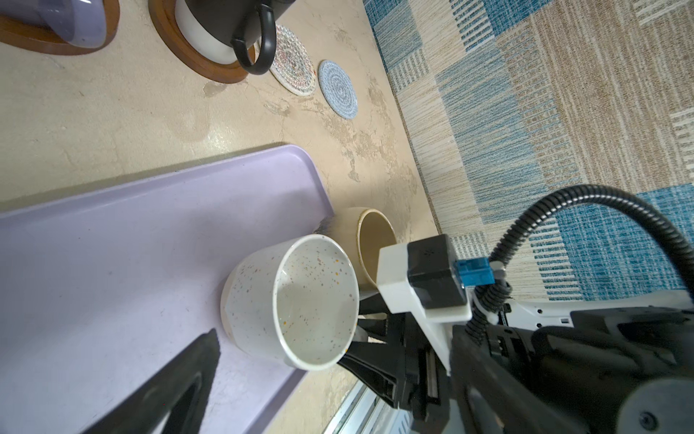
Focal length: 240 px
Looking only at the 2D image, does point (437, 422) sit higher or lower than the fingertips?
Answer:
Lower.
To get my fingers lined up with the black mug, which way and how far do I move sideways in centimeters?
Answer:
Left 8.1cm.
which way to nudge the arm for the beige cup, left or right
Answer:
Right.
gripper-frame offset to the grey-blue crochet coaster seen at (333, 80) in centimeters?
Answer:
Right 0.7cm / up 8.6cm / forward 43.4cm.
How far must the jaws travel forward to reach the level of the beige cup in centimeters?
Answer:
Approximately 15.4cm.
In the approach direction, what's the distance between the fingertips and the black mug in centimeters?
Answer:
Approximately 20.8cm.
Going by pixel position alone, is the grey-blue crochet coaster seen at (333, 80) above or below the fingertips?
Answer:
Above.
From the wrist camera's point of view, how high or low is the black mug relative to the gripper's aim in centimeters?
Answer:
Up 13.1cm.
